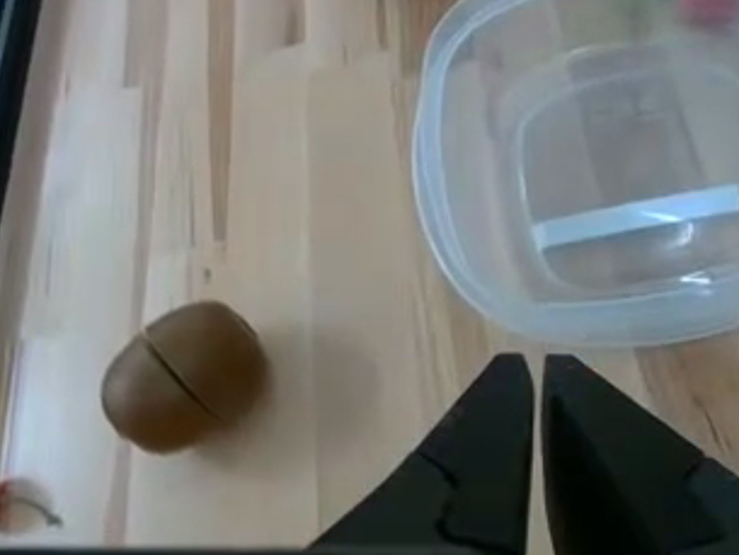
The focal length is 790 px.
If a horizontal line swept up the image from its bottom edge, which would it touch first, the tupperware or the kiwi?
The kiwi.
Would a sticker reading 'bigger of the pair' be misplaced if it went on the tupperware rather than the kiwi?
No.
If someone said the tupperware is to the right of the kiwi in this photo, would they be wrong?
No.
After swapping the positions of the kiwi and the tupperware in an editor, which side of the tupperware is the kiwi on, left or right?
Right.
If told to leave out the wider object, which of the kiwi or the tupperware would you keep?
The kiwi.
